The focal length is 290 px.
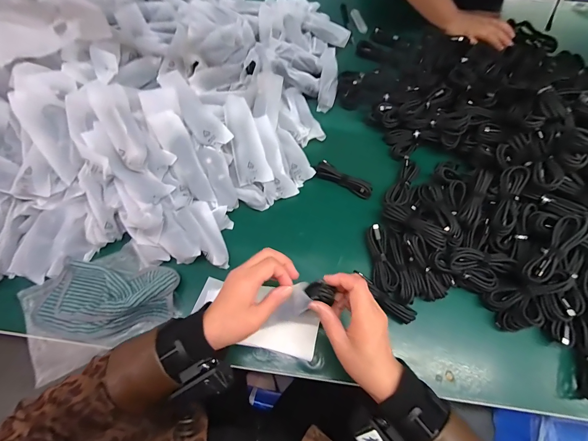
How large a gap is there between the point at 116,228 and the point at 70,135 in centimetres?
15.6

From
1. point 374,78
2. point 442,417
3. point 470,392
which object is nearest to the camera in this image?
point 442,417

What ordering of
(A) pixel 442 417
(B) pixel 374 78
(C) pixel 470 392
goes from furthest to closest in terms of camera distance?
1. (B) pixel 374 78
2. (C) pixel 470 392
3. (A) pixel 442 417

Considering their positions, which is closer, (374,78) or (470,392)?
(470,392)

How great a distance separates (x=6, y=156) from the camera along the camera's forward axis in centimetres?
45.1

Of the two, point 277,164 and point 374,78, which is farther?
point 374,78

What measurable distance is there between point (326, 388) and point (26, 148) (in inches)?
24.42

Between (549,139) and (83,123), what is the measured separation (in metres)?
0.71

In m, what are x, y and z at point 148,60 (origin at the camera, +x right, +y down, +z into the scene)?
(-0.260, -0.286, 0.511)

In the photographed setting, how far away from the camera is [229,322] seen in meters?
0.30

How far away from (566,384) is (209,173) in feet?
2.04

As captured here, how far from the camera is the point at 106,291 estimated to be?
437 mm

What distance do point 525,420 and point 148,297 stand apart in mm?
1133

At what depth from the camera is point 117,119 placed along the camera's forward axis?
1.426ft

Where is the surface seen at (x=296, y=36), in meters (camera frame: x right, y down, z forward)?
(0.005, -0.417, 0.647)

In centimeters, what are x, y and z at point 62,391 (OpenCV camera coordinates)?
(-24.1, 17.9, 29.8)

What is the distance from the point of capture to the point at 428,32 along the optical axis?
27.34 inches

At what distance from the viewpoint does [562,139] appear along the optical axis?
1.376ft

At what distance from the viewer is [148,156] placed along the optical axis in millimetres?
449

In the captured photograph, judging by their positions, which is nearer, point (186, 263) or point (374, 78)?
point (186, 263)

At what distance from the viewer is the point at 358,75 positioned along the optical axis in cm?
63.0

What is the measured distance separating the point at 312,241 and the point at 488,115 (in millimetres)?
385

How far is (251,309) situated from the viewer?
310 millimetres
